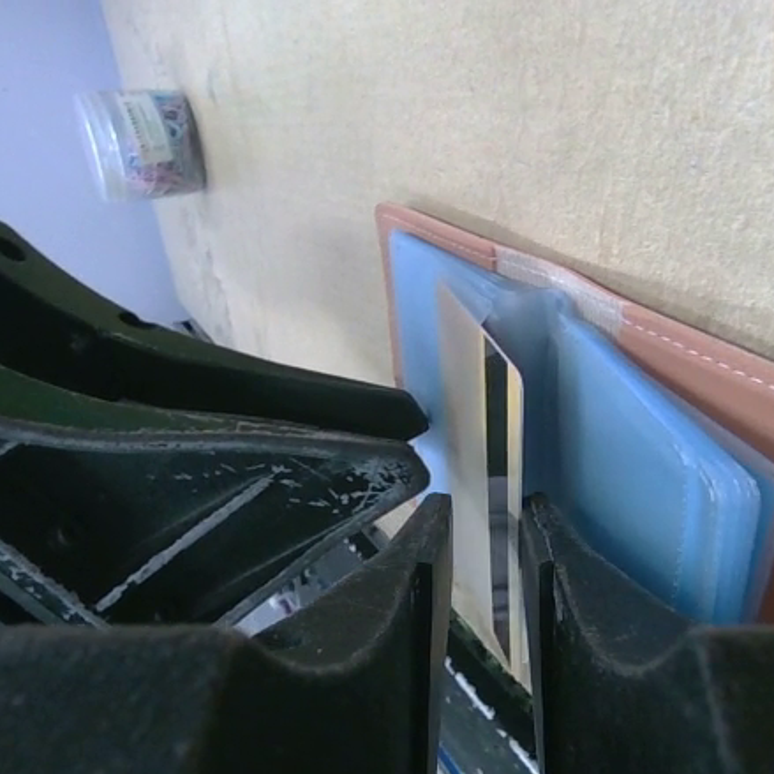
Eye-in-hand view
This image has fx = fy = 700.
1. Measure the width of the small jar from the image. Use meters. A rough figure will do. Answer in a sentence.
The span of the small jar from edge to edge is 0.06 meters.
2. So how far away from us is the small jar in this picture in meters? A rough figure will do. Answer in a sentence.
The z-distance from the camera to the small jar is 0.37 meters.
